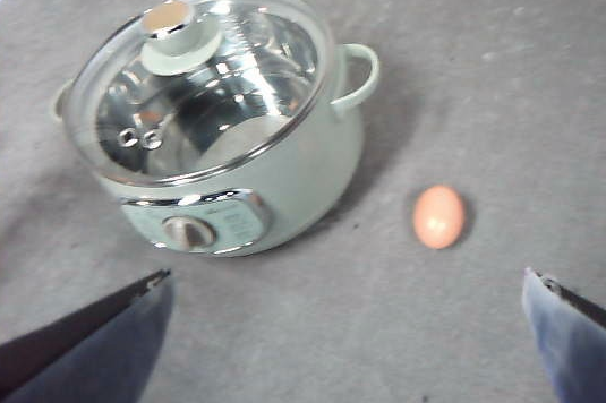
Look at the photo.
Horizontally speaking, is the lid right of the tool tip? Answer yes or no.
No

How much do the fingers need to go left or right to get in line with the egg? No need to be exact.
7cm right

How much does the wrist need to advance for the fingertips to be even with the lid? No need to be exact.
40cm

